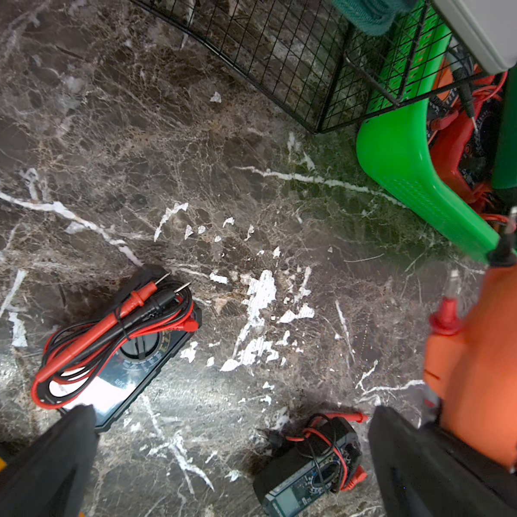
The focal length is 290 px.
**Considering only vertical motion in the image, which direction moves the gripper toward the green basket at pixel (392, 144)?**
Up.

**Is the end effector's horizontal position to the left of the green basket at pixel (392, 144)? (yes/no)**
Yes.

